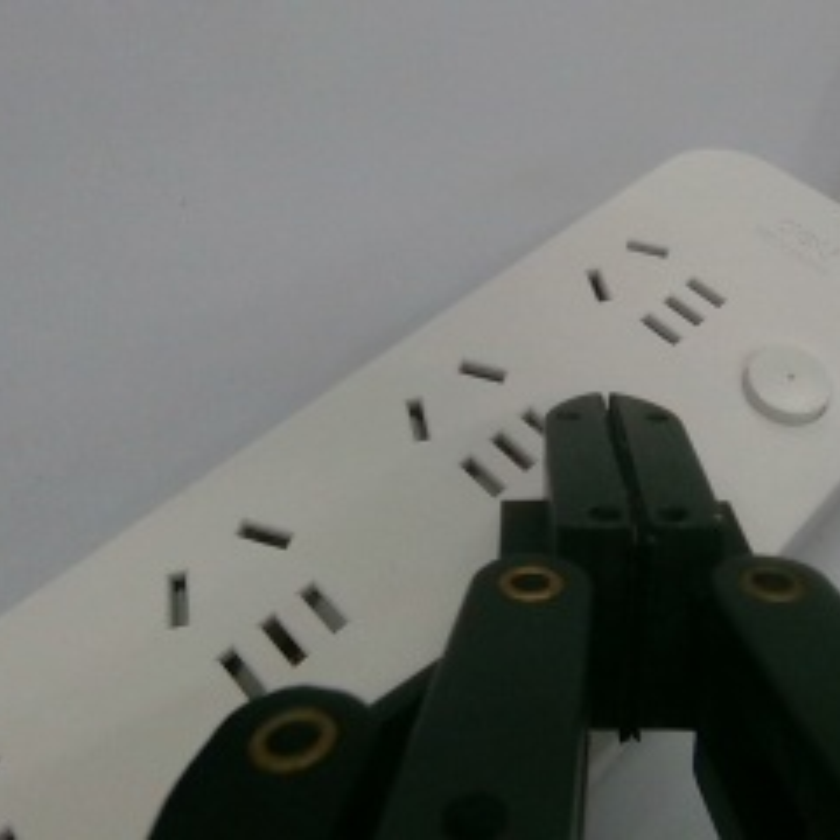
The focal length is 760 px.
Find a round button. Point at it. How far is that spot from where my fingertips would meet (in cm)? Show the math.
Where the fingertips would meet: pixel (593, 470), depth ≈ 11.4 cm
Round button: pixel (789, 386), depth ≈ 12.4 cm
Forward = object depth − fingertip depth = 12.4 − 11.4 = 1.0 cm
Right of the fingertips ≈ 3.3 cm
Down from the fingertips ≈ -1.3 cm
Total distance = √(forward² + right² + down²) = √(1.0² + 3.3² + (-1.3)²) = 3.7 cm
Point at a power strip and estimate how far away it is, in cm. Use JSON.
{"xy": [722, 302], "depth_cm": 13.7}
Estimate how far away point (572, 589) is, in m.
0.071
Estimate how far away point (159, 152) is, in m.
0.196
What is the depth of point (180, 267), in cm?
17.4
